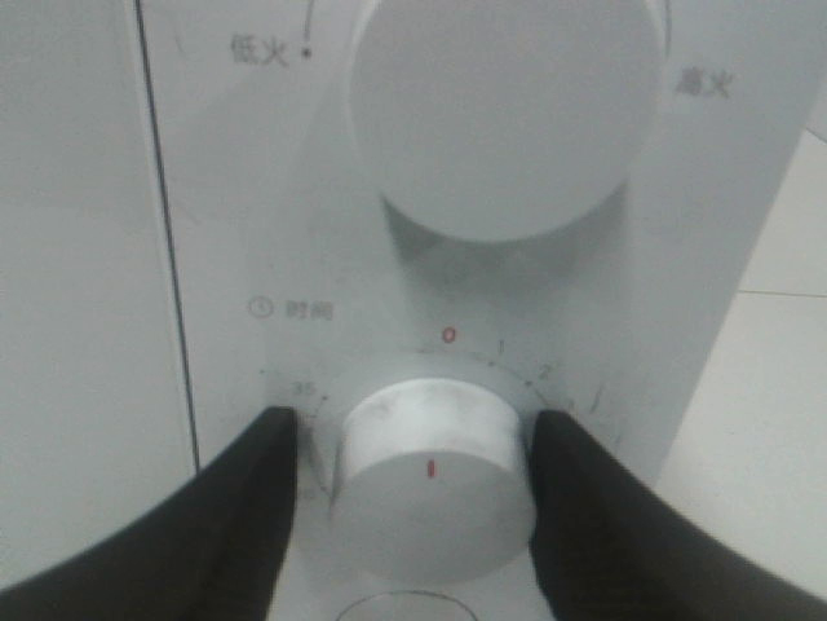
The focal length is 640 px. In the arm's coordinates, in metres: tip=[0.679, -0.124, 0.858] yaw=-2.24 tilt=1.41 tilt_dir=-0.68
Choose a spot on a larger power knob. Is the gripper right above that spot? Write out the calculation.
Larger power knob: pixel (504, 105)
Spot straight below the gripper: (414, 454)
Offset right in the picture ≈ 0.004 m
Offset up in the picture ≈ -0.013 m (measured in the arm's xy plane; from this camera angle, the point appears above the landing spot)
Picture right, in the arm's axes = (cos(yaw), sin(yaw)) = (cos(-2.24), sin(-2.24)) = (-0.620, -0.784)
Picture up, in the arm's axes = (-sin(yaw), cos(yaw)) = (0.784, -0.620)
Move = offset right × picture right + offset up × picture up = 0.004 × (-0.620, -0.784) + (-0.013) × (0.784, -0.620) = (-0.013, 0.005) m
Goal = tip + move = (0.679, -0.124) + (-0.013, 0.005) = (0.666, -0.119) m
Distance to move = √((-0.013)² + 0.005²) = 0.014 m
Lined up (within 0.02 m)? 0.014 < 0.02, so yes
